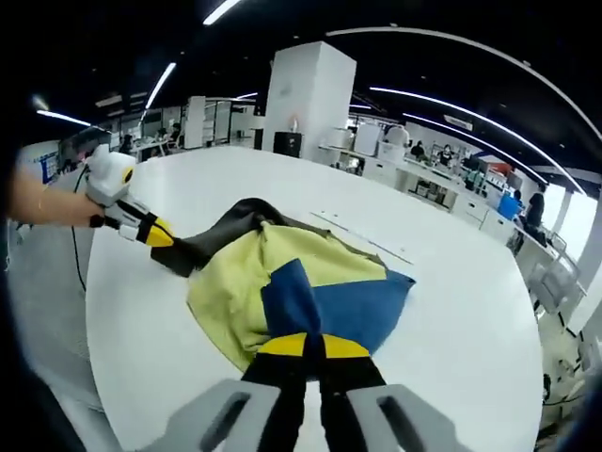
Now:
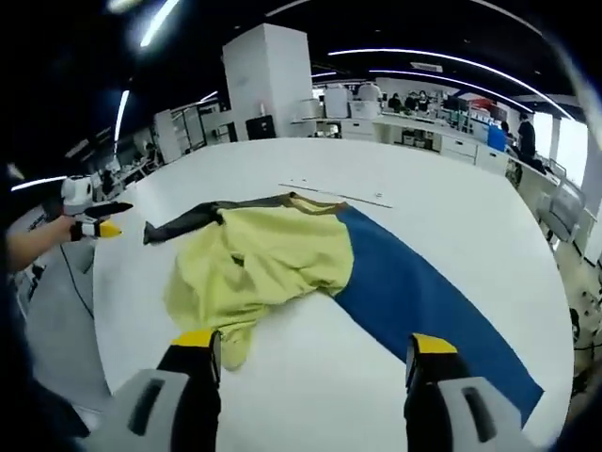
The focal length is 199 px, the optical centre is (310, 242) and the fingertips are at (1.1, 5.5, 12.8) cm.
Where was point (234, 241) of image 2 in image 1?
[274, 260]
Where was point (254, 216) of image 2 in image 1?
[293, 241]
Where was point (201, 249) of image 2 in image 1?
[239, 258]
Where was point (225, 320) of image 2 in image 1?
[259, 338]
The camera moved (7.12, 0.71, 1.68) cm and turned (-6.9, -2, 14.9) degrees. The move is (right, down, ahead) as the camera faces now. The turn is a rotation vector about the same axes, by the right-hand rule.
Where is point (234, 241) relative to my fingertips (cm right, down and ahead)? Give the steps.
Same point in image 1: (274, 260)
Lens distortion: small
Without the rotation = (274, 260) rotated by (6.9, 2, -14.9) degrees = (284, 244)
Parallax in x = 284 - 234 = 50 px
Pixels from centre = 284 - 310 = -26 px
Depth = (focal length × move right - pixels from centre × move ahead) / parallax = (199 × 7.12 - (-26) × 1.68) / 50 = (1416.88 - (-43.68)) / 50 = 1460.56 / 50 = 29.2 cm
Right of the camera ≈ -11.7 cm
Down from the camera ≈ -0.1 cm
Offset = (right, down, depth) - fingertips = (-11.7, -0.1, 29.2) - (1.1, 5.5, 12.8) = (-12.8, -5.6, 16.4) cm
Is that point where the fingertips would close? no
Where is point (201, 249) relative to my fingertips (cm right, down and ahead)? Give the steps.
Same point in image 1: (239, 258)
Lens distortion: too large to triangulate
Depth by eye ≈ 27.7 cm
Right of the camera ≈ -17.0 cm
Down from the camera ≈ 1.1 cm
Offset = (right, down, depth) - fingertips = (-17.0, 1.1, 27.7) - (1.1, 5.5, 12.8) = (-18.1, -4.4, 14.9) cm
Is that point where the fingertips would close? no
